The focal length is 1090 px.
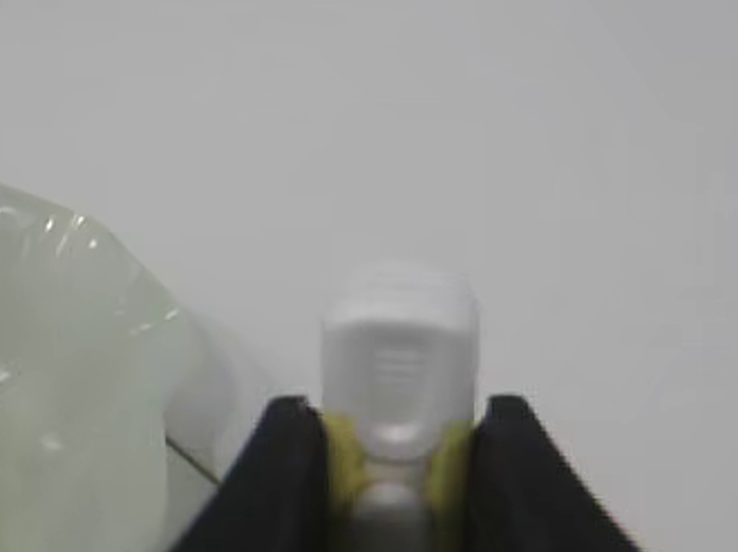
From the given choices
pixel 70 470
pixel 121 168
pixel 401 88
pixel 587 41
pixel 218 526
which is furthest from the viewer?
pixel 587 41

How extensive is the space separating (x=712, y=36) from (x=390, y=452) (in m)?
0.635

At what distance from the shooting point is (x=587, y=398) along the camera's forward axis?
0.412 meters

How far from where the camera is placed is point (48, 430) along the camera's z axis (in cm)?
37.1

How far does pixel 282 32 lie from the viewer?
0.642m

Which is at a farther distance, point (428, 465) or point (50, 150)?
point (50, 150)

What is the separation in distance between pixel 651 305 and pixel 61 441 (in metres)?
0.241

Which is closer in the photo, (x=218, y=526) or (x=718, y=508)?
(x=218, y=526)

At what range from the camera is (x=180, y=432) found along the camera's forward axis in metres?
0.386

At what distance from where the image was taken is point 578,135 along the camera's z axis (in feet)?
1.864

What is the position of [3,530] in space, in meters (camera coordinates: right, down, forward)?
(-0.111, 0.077, 0.344)

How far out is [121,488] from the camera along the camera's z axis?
31.7 centimetres

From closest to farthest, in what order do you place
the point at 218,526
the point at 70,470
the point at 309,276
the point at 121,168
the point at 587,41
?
the point at 218,526, the point at 70,470, the point at 309,276, the point at 121,168, the point at 587,41

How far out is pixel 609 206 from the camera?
516 millimetres

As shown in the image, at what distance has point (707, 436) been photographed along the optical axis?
400mm

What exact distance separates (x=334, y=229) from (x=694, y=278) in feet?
0.521

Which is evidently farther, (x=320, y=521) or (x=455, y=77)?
(x=455, y=77)

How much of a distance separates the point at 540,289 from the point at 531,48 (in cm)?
23.7

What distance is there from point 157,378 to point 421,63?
0.340 metres

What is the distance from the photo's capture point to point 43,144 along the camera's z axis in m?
0.526

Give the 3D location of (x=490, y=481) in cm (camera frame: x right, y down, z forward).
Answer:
(1.1, 1.8, 9.8)

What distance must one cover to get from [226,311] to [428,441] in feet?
1.099

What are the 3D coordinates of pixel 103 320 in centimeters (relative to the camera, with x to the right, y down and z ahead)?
(-8.7, 1.4, 36.7)
